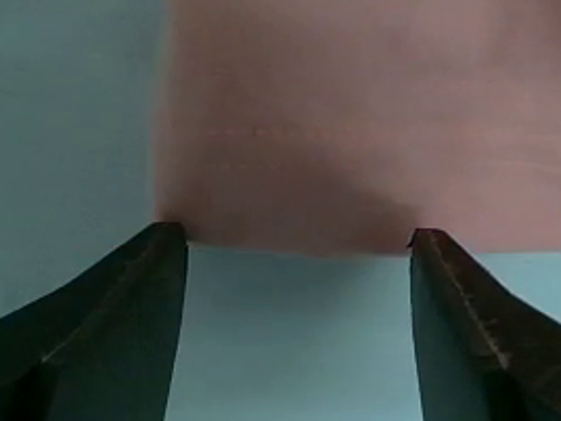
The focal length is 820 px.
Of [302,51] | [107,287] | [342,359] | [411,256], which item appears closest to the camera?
[107,287]

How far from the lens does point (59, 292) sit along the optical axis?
4.36 inches

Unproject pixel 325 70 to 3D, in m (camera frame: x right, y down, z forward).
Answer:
(0.008, -0.023, 0.135)

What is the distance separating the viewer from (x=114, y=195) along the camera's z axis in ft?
0.483

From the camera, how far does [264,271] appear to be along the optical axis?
0.162m

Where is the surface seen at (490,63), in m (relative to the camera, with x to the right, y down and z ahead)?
(0.036, -0.025, 0.138)

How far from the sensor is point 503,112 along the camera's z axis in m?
0.144

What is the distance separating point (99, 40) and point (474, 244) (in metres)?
0.082

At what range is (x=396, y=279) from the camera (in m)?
0.167

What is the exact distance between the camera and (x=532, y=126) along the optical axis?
0.147m

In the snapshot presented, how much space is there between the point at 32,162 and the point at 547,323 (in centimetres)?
8.9

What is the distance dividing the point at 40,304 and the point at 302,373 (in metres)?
0.086

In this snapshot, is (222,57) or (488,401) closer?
(488,401)

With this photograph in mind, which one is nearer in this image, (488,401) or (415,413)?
(488,401)

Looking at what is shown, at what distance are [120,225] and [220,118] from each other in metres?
0.029

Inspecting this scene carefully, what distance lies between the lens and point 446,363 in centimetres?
10.2

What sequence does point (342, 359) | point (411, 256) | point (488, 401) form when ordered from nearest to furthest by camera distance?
point (488, 401), point (411, 256), point (342, 359)

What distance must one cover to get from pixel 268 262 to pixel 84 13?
6.0cm

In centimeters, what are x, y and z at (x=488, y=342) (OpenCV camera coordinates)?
(2.3, 1.4, 9.0)

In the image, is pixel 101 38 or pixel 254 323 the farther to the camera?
pixel 254 323

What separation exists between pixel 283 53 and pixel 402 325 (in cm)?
7.0

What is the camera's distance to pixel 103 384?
0.335ft

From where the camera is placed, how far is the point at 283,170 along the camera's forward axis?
0.147 metres
